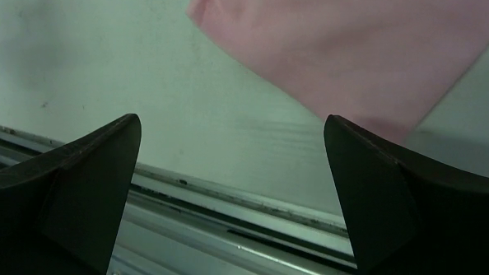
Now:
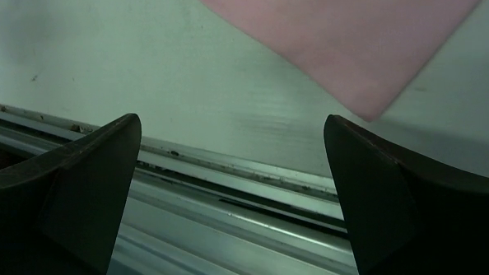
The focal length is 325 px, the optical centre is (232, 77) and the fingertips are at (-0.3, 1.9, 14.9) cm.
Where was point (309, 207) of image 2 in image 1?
[317, 240]
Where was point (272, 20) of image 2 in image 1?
[281, 60]
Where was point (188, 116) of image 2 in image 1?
[197, 148]
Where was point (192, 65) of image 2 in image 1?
[201, 99]
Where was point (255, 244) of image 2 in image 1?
out of view
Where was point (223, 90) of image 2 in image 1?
[232, 124]
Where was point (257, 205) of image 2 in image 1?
[265, 237]
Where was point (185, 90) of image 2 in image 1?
[194, 123]
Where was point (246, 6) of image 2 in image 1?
[255, 46]
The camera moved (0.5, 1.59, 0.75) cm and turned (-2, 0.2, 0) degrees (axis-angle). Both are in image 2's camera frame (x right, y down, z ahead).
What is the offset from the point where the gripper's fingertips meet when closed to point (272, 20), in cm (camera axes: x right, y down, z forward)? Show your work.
In image 1: (281, 60)
Lens distortion: small
Corrected for the turn = (281, 60) rotated by (2, -0.2, 0) degrees = (280, 49)
Shift in y = 49 − 20 = 29 px
Pixels from centre = 49 − 77 = -28 px
Depth = (focal length × move down − pixels from centre × move ahead) ÷ shift = (325 × 1.59 − (-28) × 0.75) ÷ 29 = (516.75 − (-21)) ÷ 29 = 537.75 ÷ 29 = 18.5 cm
Right of the camera = (x − centre x) × depth ÷ focal length = (272 − 232) × 18.5 ÷ 325 = 2.3 cm
Down from the camera = (y − centre y) × depth ÷ focal length = (20 − 77) × 18.5 ÷ 325 = -3.2 cm
From the fingertips = (right, down, depth) − fingertips = (2.3, -3.2, 18.5) − (-0.3, 1.9, 14.9) = (2.6, -5.1, 3.6) cm
If I closed now, would that point be between the fingertips? no
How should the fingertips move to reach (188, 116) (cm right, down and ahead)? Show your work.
In image 1: (197, 148)
Lens distortion: small
Corrected for the turn = (197, 148) rotated by (2, -0.2, 0) degrees = (196, 136)
Shift in y = 136 − 116 = 20 px
Pixels from centre = 136 − 77 = 59 px
Depth = (focal length × move down − pixels from centre × move ahead) ÷ shift = (325 × 1.59 − 59 × 0.75) ÷ 20 = (516.75 − 44.25) ÷ 20 = 472.5 ÷ 20 = 23.6 cm
Right of the camera = (x − centre x) × depth ÷ focal length = (188 − 232) × 23.6 ÷ 325 = -3.2 cm
Down from the camera = (y − centre y) × depth ÷ focal length = (116 − 77) × 23.6 ÷ 325 = 2.8 cm
From the fingertips = (right, down, depth) − fingertips = (-3.2, 2.8, 23.6) − (-0.3, 1.9, 14.9) = (-2.9, 0.9, 8.7) cm
If I closed now, would that point be between the fingertips? no
